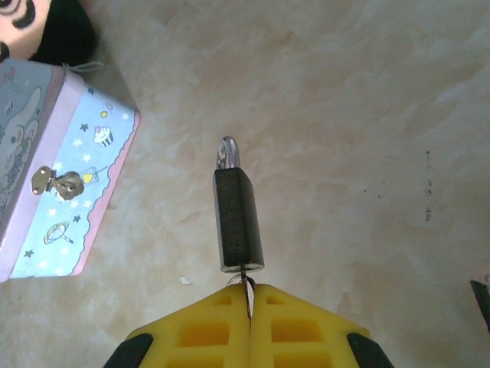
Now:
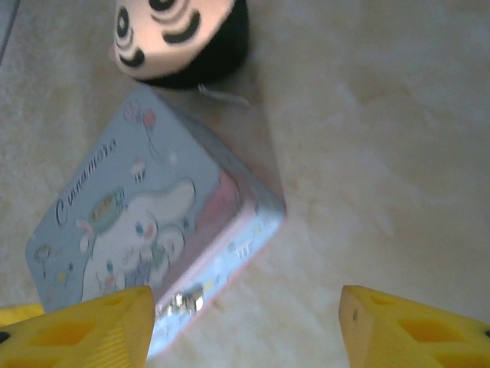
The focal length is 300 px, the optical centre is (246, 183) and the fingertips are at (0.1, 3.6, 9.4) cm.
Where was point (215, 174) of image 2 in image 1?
[49, 70]
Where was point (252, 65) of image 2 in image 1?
[102, 43]
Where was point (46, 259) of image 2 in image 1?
out of view
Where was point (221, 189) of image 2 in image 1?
[54, 76]
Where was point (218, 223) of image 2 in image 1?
[54, 95]
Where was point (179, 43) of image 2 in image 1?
[27, 26]
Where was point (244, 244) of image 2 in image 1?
[103, 132]
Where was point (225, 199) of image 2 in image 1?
[56, 79]
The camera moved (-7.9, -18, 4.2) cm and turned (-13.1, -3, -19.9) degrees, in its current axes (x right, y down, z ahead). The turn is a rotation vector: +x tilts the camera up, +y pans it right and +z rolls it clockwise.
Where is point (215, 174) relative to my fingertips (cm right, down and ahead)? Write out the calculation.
Same point in image 1: (49, 70)
Lens distortion: small
With the camera's turn undone = (49, 70) rotated by (13.1, 3, 19.9) degrees = (111, -80)
Shift in y = -80 − 174 = -254 px
Pixels from centre = -80 − 183 = -263 px
Depth = (focal length × move down − pixels from centre × move ahead) ÷ shift = (300 × (-18) − (-263) × 4.2) ÷ (-254) = (-5400 − (-1104.6)) ÷ (-254) = -4295.4 ÷ (-254) = 16.9 cm
Right of the camera = (x − centre x) × depth ÷ focal length = (215 − 246) × 16.9 ÷ 300 = -1.7 cm
Down from the camera = (y − centre y) × depth ÷ focal length = (174 − 183) × 16.9 ÷ 300 = -0.5 cm
From the fingertips = (right, down, depth) − fingertips = (-1.7, -0.5, 16.9) − (0.1, 3.6, 9.4) = (-1.8, -4.1, 7.5) cm
Between the fingers? no
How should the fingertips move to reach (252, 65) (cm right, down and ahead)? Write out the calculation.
Same point in image 1: (102, 43)
Lens distortion: small
With the camera's turn undone = (102, 43) rotated by (13.1, 3, 19.9) degrees = (175, -94)
Shift in y = -94 − 65 = -159 px
Pixels from centre = -94 − 183 = -277 px
Depth = (focal length × move down − pixels from centre × move ahead) ÷ shift = (300 × (-18) − (-277) × 4.2) ÷ (-159) = (-5400 − (-1163.4)) ÷ (-159) = -4236.6 ÷ (-159) = 26.6 cm
Right of the camera = (x − centre x) × depth ÷ focal length = (252 − 246) × 26.6 ÷ 300 = 0.5 cm
Down from the camera = (y − centre y) × depth ÷ focal length = (65 − 183) × 26.6 ÷ 300 = -10.5 cm
From the fingertips = (right, down, depth) − fingertips = (0.5, -10.5, 26.6) − (0.1, 3.6, 9.4) = (0.4, -14.1, 17.2) cm
Between the fingers? no
